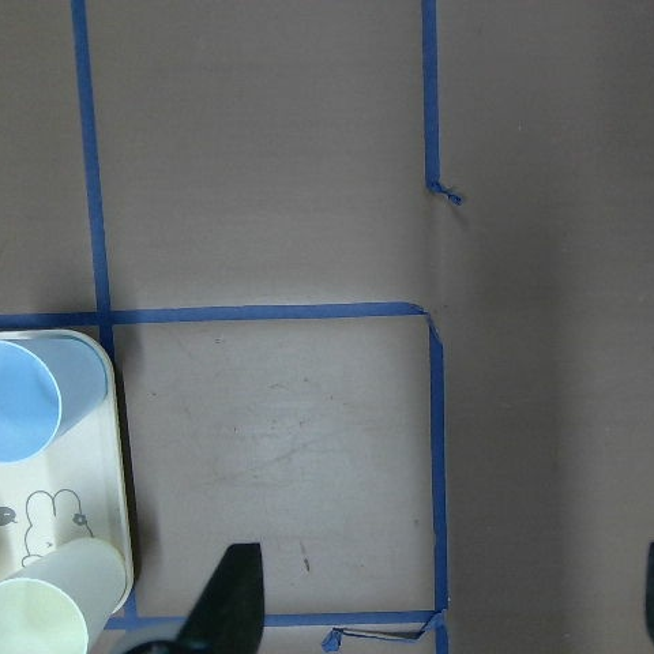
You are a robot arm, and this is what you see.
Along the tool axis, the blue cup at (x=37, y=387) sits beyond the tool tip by 29.4 centimetres.
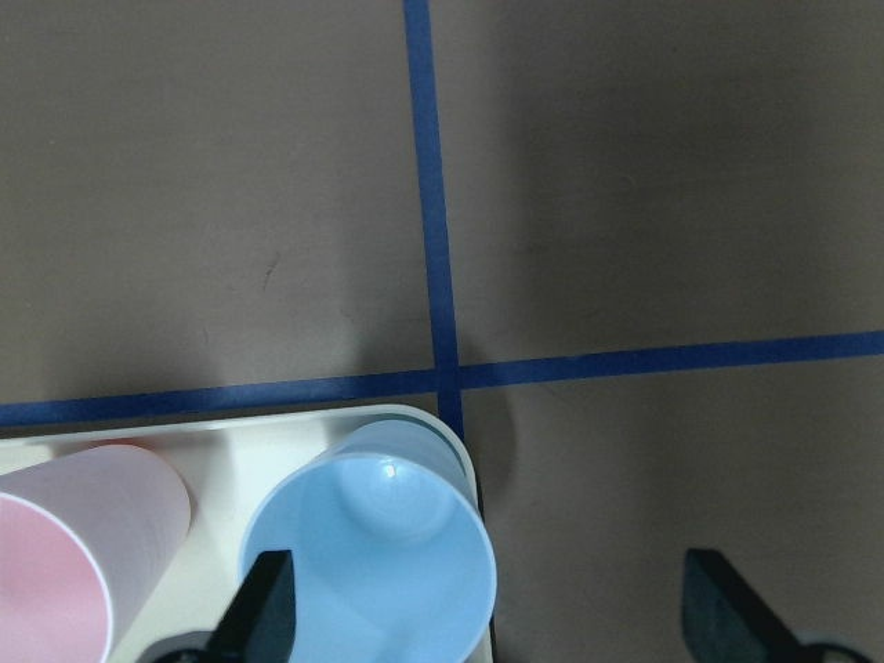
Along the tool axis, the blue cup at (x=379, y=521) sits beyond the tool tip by 10.7 centimetres.
